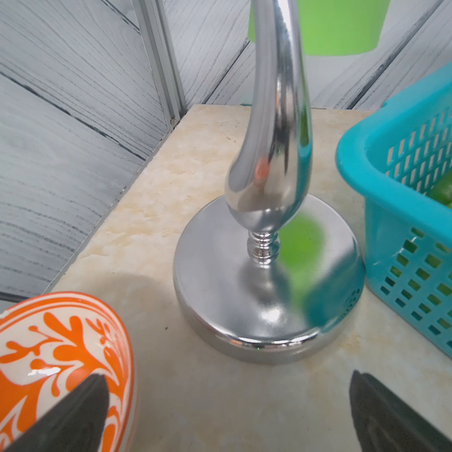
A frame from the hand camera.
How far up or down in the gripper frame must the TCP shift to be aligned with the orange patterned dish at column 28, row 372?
Down by 1.8 inches
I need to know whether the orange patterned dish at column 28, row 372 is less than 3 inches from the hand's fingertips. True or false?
False
